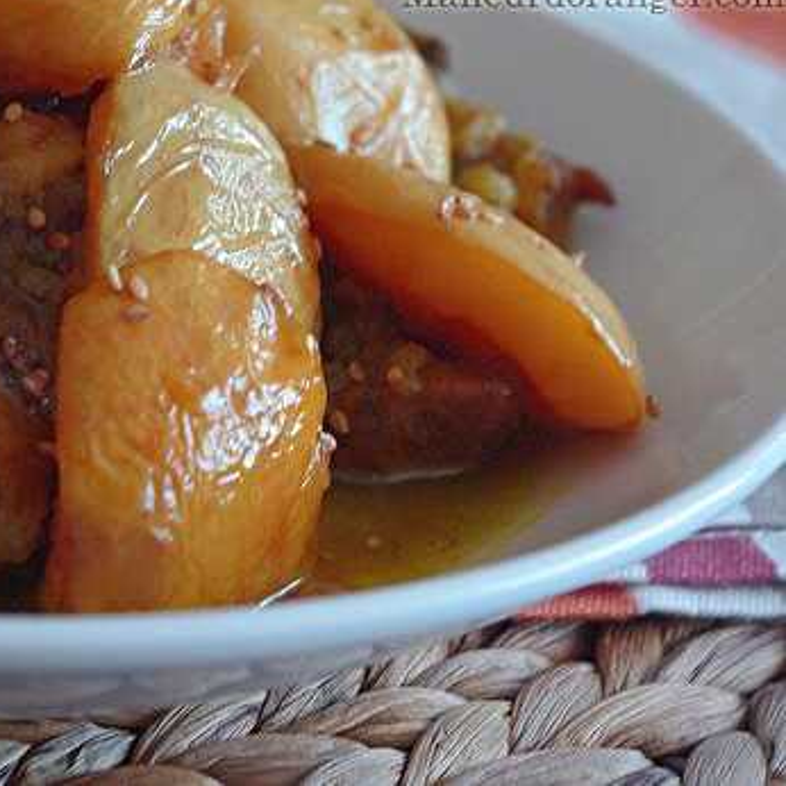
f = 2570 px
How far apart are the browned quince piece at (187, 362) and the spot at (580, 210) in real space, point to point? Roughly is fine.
They're about 0.12 meters apart.

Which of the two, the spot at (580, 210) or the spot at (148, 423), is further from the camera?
The farther one is the spot at (580, 210).

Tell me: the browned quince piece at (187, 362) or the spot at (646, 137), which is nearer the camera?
The nearer one is the browned quince piece at (187, 362).

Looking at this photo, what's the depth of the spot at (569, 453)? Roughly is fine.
It's 0.33 meters away.

